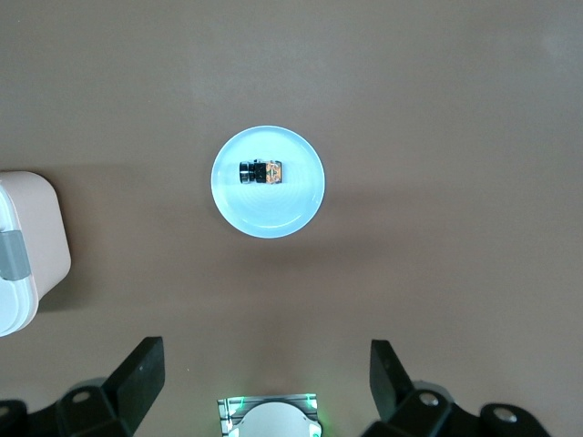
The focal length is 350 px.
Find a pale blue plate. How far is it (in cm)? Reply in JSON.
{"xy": [272, 214], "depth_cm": 60.4}
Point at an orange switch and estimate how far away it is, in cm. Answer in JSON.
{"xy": [261, 171], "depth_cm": 56.0}
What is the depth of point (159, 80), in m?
0.548
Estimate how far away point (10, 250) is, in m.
0.445
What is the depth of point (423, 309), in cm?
65.9
